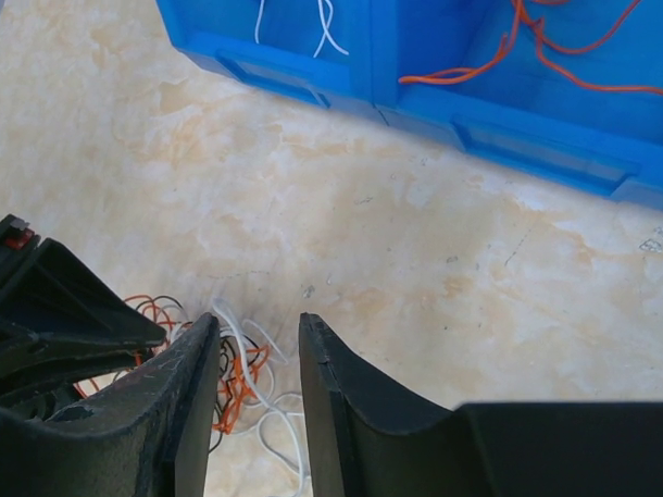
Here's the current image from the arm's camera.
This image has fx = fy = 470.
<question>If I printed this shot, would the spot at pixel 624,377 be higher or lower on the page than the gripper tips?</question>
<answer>lower</answer>
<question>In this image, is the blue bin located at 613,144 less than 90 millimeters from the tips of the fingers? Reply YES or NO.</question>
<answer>NO</answer>
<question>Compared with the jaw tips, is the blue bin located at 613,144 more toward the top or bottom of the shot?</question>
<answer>top</answer>
